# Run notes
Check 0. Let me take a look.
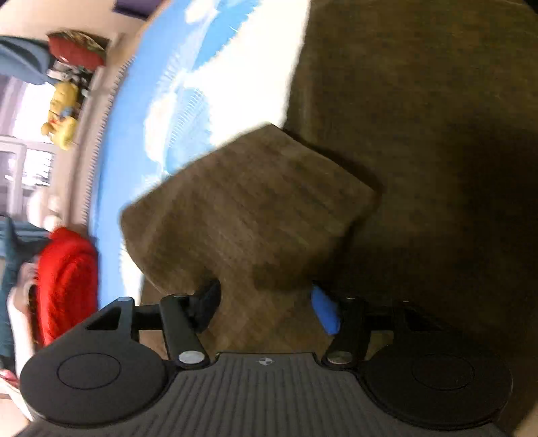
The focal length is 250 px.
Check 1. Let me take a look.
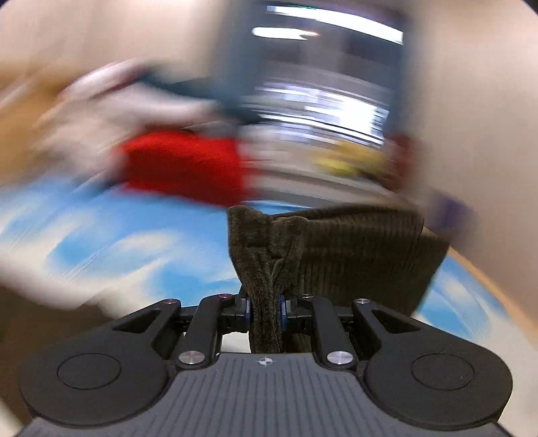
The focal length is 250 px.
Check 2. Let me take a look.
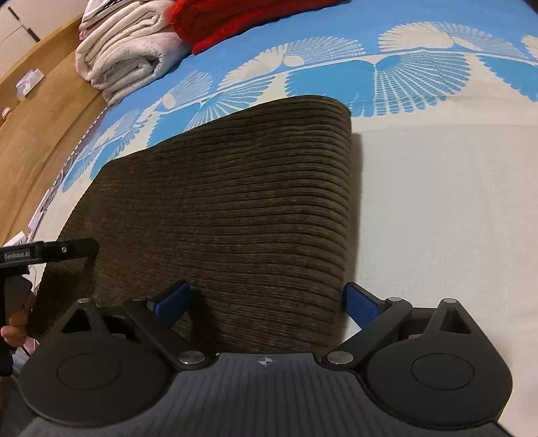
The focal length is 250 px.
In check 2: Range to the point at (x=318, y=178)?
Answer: about 0.141 m
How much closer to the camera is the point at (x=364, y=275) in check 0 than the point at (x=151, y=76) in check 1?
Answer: 0.853 m
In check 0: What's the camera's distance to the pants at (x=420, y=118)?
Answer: about 0.122 m
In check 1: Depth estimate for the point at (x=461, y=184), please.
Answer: about 1.142 m
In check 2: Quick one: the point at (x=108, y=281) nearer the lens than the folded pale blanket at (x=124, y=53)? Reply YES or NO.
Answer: YES
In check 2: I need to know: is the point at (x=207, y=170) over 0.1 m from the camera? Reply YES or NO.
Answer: YES
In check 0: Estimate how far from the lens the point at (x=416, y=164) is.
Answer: about 0.124 m
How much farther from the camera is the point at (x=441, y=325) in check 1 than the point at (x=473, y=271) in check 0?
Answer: 0.326 m
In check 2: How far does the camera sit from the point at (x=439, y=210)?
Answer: about 0.149 m
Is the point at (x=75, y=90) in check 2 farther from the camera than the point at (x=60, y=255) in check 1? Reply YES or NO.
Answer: YES
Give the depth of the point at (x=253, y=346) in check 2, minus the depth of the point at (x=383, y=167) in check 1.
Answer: -1.352 m
